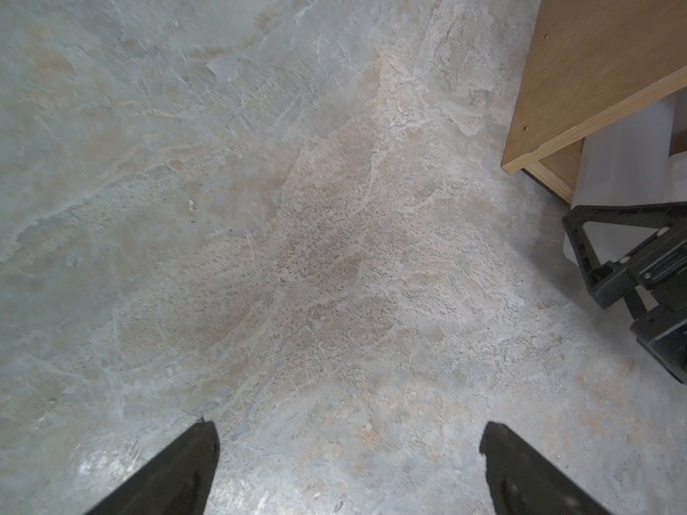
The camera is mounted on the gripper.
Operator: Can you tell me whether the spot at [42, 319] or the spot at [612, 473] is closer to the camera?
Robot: the spot at [42, 319]
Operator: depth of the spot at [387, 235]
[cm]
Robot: around 19.1 cm
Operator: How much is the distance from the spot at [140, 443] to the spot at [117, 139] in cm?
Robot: around 13.7 cm
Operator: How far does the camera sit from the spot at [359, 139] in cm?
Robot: around 19.4 cm
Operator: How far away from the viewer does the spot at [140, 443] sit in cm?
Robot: around 13.4 cm
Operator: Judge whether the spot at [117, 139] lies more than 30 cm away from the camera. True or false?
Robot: false
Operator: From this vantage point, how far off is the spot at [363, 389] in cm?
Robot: around 17.2 cm
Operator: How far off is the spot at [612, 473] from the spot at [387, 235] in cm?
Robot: around 27.7 cm
